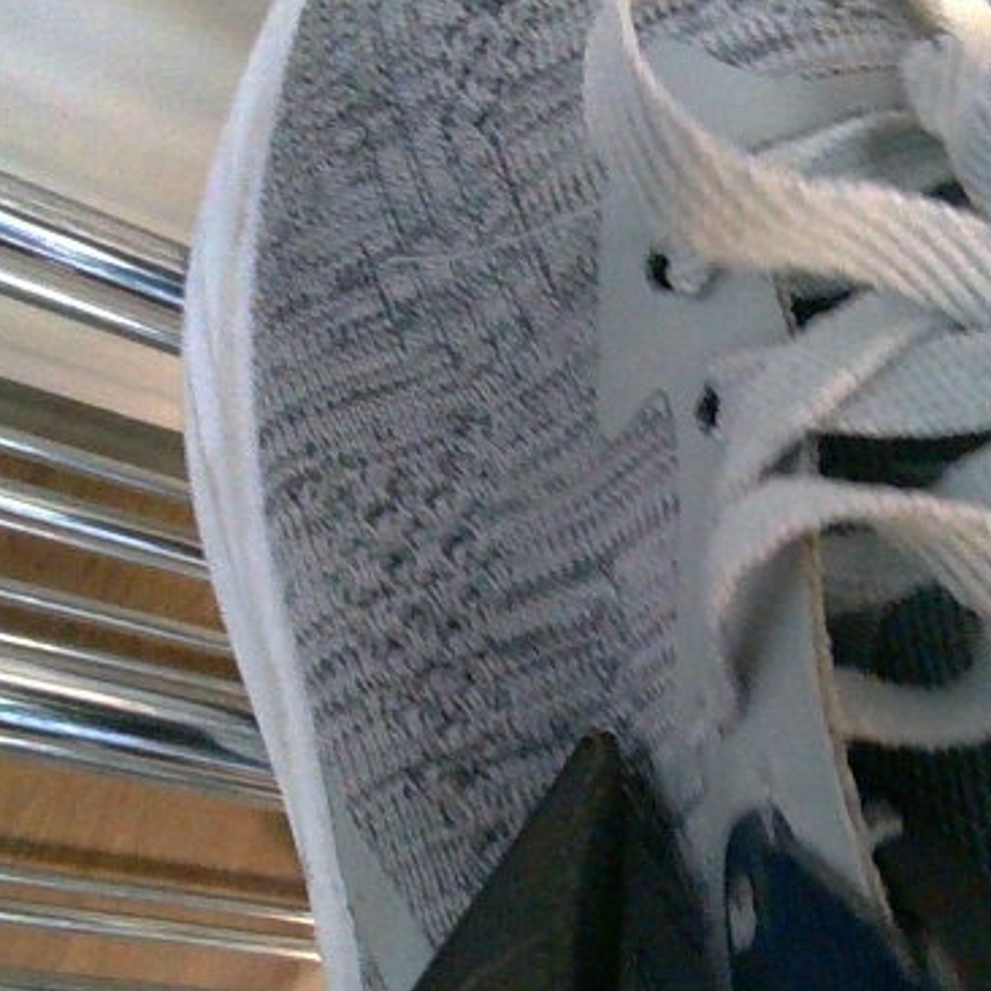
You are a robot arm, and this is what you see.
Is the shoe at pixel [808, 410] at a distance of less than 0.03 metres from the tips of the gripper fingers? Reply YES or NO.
NO

